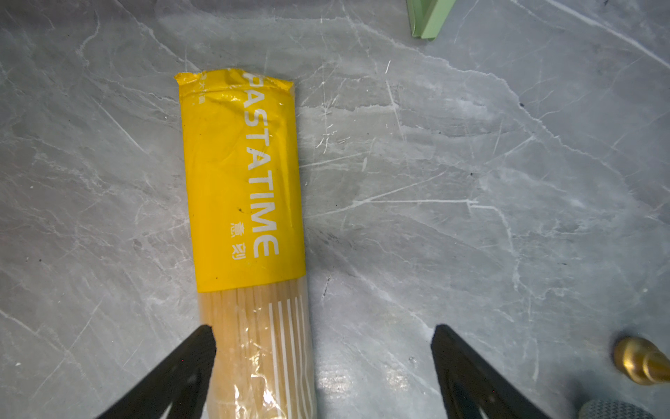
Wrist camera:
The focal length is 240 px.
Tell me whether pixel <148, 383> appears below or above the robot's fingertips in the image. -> Below.
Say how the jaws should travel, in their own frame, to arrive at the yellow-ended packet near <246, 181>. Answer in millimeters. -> Left 50 millimeters, up 30 millimeters, forward 81 millimeters.
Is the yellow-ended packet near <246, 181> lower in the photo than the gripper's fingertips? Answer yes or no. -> No.
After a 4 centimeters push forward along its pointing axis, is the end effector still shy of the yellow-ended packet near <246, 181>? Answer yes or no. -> Yes.
